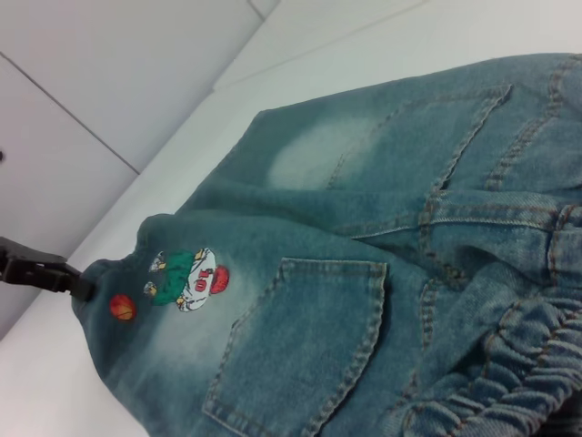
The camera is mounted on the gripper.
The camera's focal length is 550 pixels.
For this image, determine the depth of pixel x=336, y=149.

49.5 cm

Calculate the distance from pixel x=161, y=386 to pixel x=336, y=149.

24.7 cm

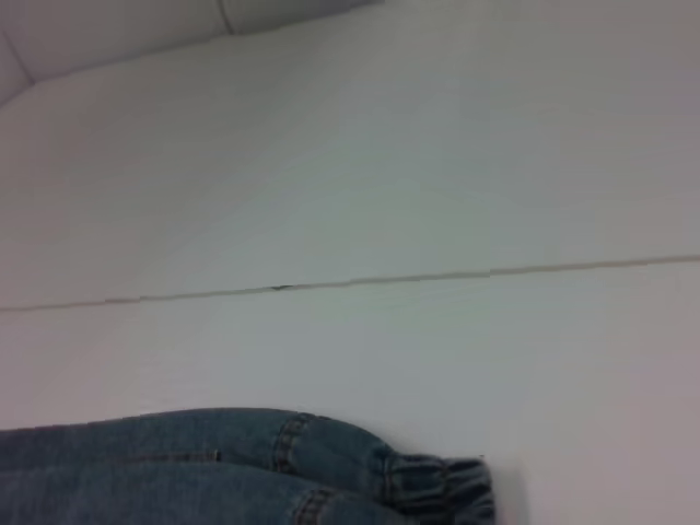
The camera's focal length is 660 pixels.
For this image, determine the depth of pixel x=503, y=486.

28.0 cm

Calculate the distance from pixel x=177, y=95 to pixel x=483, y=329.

63.0 cm

